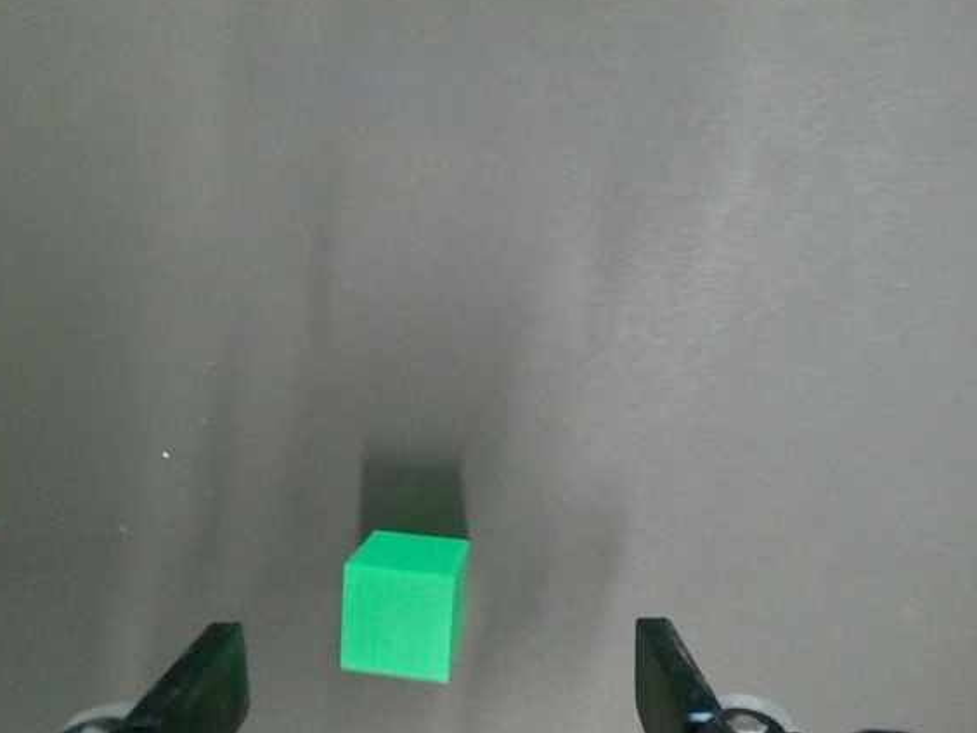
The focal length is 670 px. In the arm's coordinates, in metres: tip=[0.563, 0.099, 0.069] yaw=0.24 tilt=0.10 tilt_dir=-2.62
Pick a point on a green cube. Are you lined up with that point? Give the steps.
Green cube: pixel (404, 577)
Spot straight below the gripper: (466, 595)
Error right in the image ≈ -0.016 m
Error up in the image ≈ 0.010 m
Image right, in the arm's axes = (cos(yaw), sin(yaw)) = (cos(0.24), sin(0.24)) = (0.971, 0.238)
Image up, in the arm's axes = (-sin(yaw), cos(yaw)) = (-0.238, 0.971)
Move = error right × image right + error up × image up = -0.016 × (0.971, 0.238) + 0.010 × (-0.238, 0.971) = (-0.018, 0.006) m
New position = tip + move = (0.563, 0.099) + (-0.018, 0.006) = (0.545, 0.105) m
Length of the move = √((-0.018)² + 0.006²) = 0.019 m
Lined up (within 0.02 m)? 0.019 < 0.02, so yes
